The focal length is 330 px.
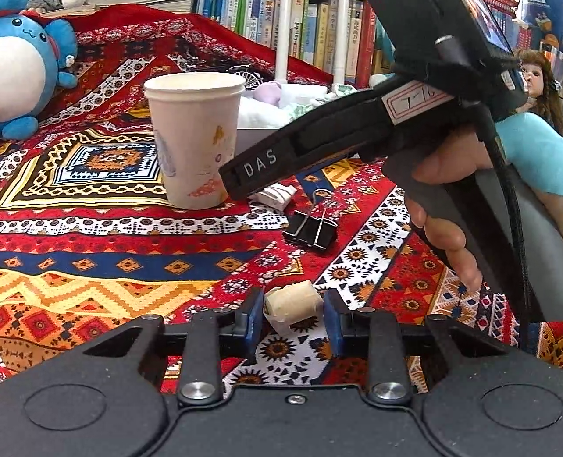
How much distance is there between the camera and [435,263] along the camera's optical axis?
217mm

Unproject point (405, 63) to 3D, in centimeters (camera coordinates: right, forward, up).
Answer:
(4.6, 10.5, 6.2)

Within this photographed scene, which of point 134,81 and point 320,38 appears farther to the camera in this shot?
point 320,38

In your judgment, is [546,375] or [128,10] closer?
[546,375]

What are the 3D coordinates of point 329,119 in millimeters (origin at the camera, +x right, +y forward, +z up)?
(19, 127, 44)

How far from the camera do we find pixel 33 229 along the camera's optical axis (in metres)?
0.21

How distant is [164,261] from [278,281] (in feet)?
0.24

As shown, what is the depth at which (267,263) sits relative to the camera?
0.676ft

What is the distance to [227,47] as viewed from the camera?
51.3 cm

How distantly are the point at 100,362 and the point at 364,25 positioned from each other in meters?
0.70

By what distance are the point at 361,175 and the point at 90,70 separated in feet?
1.62

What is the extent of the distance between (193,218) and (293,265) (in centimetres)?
8.7

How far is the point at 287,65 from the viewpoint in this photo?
1.785ft

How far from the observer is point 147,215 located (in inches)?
9.34

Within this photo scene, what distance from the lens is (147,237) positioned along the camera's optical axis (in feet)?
0.71

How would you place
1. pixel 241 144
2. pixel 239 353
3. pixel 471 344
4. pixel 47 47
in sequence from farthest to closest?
pixel 47 47
pixel 241 144
pixel 239 353
pixel 471 344

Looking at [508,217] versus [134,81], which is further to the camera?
[134,81]

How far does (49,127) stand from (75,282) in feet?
1.34

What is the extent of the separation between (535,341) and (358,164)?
257 millimetres

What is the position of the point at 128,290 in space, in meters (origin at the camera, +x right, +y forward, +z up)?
(-0.089, 0.175, -0.036)

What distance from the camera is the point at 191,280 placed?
188mm

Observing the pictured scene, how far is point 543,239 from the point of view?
104 millimetres

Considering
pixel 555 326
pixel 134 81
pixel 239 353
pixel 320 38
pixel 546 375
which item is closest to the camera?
pixel 546 375
